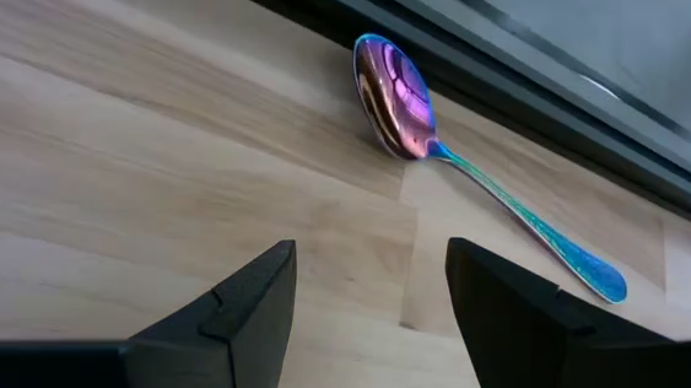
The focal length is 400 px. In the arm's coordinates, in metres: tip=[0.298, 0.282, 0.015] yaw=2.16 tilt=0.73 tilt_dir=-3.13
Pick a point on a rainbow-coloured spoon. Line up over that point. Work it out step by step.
Rainbow-coloured spoon: at (395, 84)
Where the gripper would land: (333, 260)
Gap right in the picture ≈ 0.014 m
Gap up in the picture ≈ 0.058 m
Picture right, in the arm's axes = (cos(yaw), sin(yaw)) = (cos(2.16), sin(2.16)) = (-0.556, 0.831)
Picture up, in the arm's axes = (-sin(yaw), cos(yaw)) = (-0.831, -0.556)
Move = gap right × picture right + gap up × picture up = 0.014 × (-0.556, 0.831) + 0.058 × (-0.831, -0.556) = (-0.056, -0.021) m
Target = tip + move = (0.298, 0.282) + (-0.056, -0.021) = (0.242, 0.261) m
Distance to move = √((-0.056)² + (-0.021)²) = 0.060 m
Lined up already (within 0.02 m)? 0.060 ≥ 0.02, so no
